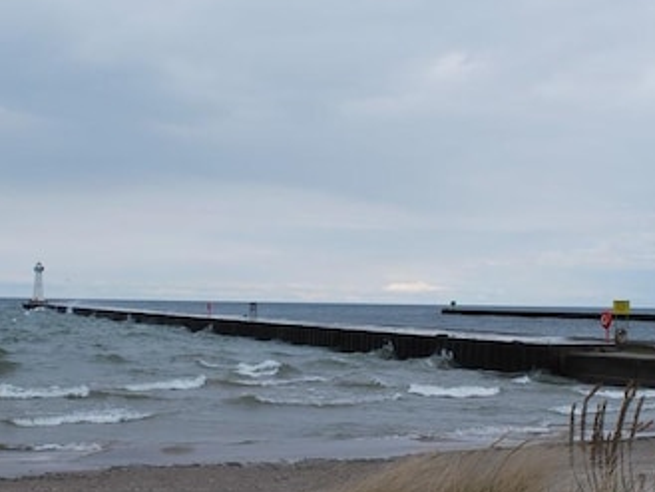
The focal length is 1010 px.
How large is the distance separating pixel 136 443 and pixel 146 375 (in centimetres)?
1022

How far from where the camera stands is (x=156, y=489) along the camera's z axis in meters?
10.7

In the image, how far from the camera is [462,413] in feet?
64.9

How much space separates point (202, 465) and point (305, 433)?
3.78 metres

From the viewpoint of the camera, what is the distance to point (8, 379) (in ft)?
75.4

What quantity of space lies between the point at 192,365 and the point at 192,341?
47.7 ft

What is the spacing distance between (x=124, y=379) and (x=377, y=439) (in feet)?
32.1

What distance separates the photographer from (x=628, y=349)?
1251 inches

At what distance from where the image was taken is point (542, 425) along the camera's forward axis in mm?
17729

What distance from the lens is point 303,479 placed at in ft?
38.0

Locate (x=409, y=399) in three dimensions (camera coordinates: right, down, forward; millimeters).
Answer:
(1771, 3352, 22058)

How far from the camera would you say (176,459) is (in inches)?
525

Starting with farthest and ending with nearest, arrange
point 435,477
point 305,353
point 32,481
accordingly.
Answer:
point 305,353, point 32,481, point 435,477

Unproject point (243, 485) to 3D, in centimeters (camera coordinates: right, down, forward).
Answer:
(-93, 267, 1115)

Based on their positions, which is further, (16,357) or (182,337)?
(182,337)

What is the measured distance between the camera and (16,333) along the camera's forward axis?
42226 millimetres

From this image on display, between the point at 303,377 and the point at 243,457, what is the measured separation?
13.1 m

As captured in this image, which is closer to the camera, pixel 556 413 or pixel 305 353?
pixel 556 413

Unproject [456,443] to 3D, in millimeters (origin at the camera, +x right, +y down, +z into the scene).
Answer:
(1937, 2967, 15213)

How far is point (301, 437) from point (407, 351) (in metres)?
21.4

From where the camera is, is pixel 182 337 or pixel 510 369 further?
pixel 182 337

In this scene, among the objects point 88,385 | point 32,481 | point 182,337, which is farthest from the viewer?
point 182,337

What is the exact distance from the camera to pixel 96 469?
12.2 m
